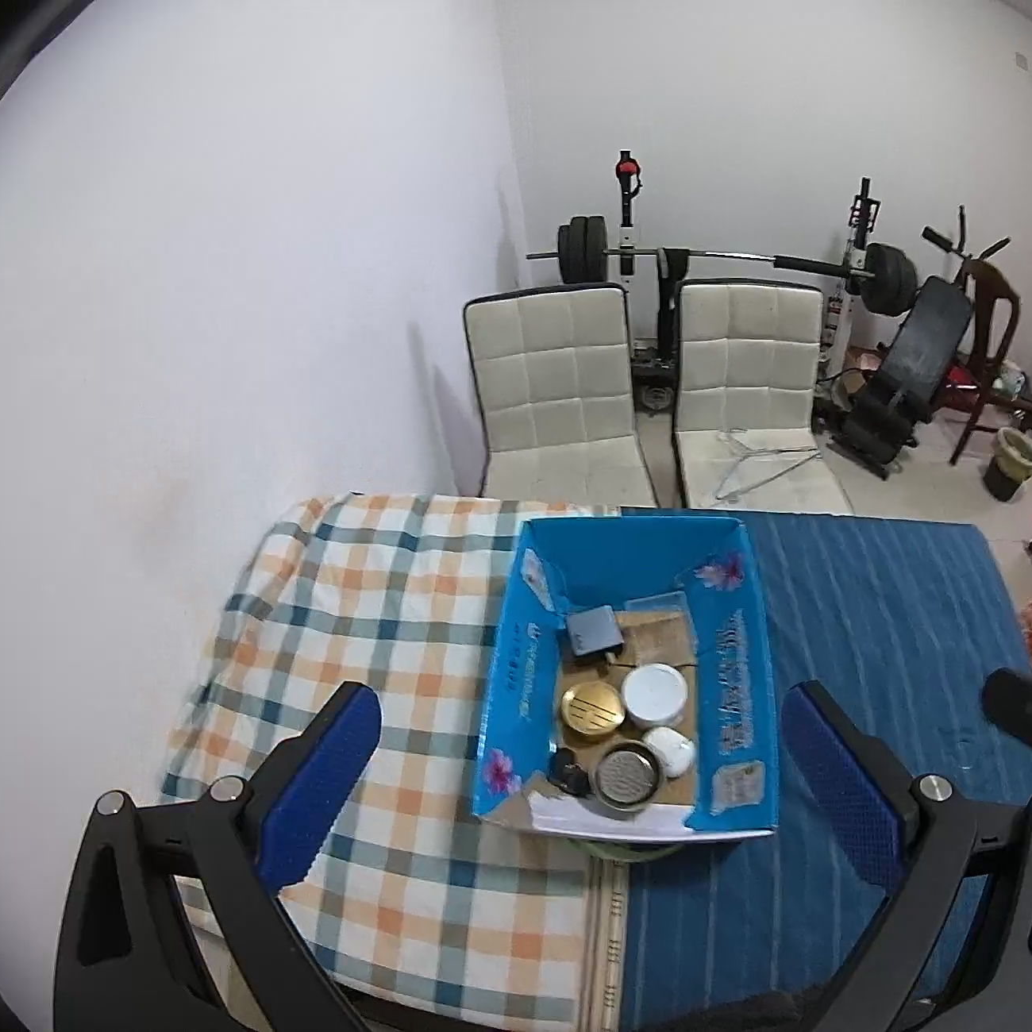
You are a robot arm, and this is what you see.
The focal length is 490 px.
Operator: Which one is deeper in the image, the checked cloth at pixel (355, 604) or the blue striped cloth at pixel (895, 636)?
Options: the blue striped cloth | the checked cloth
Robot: the checked cloth
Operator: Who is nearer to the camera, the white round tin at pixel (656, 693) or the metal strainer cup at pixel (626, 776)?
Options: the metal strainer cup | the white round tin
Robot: the metal strainer cup
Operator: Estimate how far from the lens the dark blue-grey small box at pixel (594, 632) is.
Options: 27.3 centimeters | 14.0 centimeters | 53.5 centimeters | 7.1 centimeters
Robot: 53.5 centimeters
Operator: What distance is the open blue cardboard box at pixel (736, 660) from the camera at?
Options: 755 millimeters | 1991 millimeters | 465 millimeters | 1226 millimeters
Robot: 465 millimeters
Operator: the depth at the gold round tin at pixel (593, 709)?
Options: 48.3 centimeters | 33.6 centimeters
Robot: 48.3 centimeters
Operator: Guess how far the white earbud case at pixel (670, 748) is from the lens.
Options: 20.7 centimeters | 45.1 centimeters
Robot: 45.1 centimeters
